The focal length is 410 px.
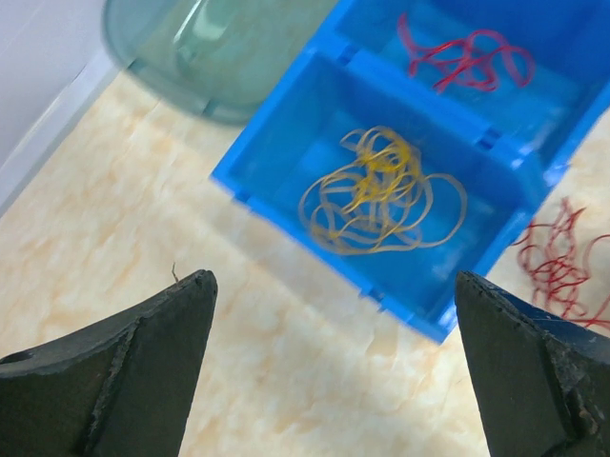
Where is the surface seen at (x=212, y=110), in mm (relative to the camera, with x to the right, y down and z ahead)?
(-88, -113, 401)

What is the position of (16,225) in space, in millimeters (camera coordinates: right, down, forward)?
(-359, -4, 536)

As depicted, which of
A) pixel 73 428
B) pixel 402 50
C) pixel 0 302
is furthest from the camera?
pixel 0 302

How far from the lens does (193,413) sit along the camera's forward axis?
445mm

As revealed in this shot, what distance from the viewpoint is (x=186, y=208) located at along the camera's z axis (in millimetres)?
482

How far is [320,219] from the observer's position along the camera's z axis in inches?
17.08

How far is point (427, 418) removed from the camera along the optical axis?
15.28 inches

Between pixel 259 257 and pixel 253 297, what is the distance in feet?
0.143

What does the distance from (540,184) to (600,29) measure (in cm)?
14.0

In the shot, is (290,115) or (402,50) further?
(402,50)

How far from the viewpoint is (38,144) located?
54.4 centimetres

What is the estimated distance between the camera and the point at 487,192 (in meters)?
0.371

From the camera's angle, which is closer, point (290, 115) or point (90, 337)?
point (90, 337)

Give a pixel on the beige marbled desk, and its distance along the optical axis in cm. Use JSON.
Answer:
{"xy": [113, 219], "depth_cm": 50.3}

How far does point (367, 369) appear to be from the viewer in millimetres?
408

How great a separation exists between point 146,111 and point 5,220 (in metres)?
0.228

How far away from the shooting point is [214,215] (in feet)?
1.550

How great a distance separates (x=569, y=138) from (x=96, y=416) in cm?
39.2
